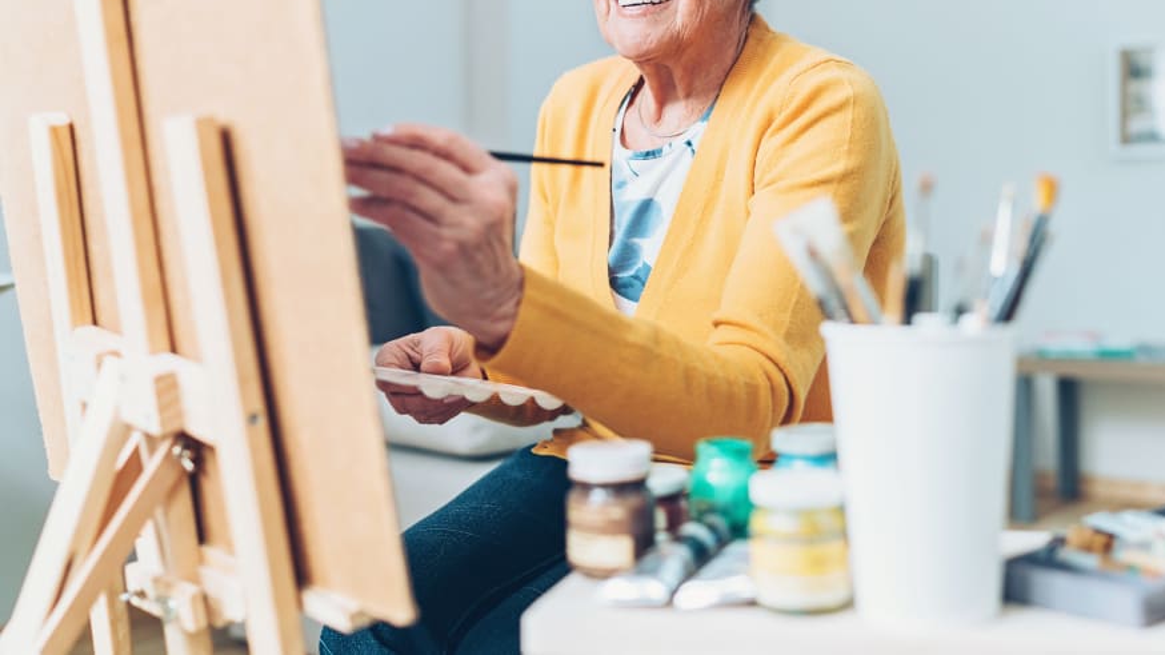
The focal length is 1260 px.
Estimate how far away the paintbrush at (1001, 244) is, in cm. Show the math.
Edges: (1007, 184), (995, 319)
Physical size across the line of sight ≈ 7.2 cm
Size in pixels = √((1007 - 995)² + (319 - 184)²) = 136 px
Depth = focal length × physical size / size in pixels = 1260 × 7.2 / 136 = 66.7 cm
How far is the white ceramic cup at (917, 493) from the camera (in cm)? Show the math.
Edges: (913, 324), (913, 626)
Physical size across the line of sight ≈ 14.9 cm
Size in pixels = 626 - 324 = 302 px
Depth = focal length × physical size / size in pixels = 1260 × 14.9 / 302 = 62.2 cm
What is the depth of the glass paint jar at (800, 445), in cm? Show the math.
Edges: (771, 445), (836, 445)
Physical size across the line of sight ≈ 3.9 cm
Size in pixels = 836 - 771 = 65 px
Depth = focal length × physical size / size in pixels = 1260 × 3.9 / 65 = 75.6 cm
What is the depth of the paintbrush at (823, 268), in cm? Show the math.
Edges: (808, 202), (863, 324)
Physical size across the line of sight ≈ 7.0 cm
Size in pixels = √((863 - 808)² + (324 - 202)²) = 134 px
Depth = focal length × physical size / size in pixels = 1260 × 7.0 / 134 = 65.8 cm
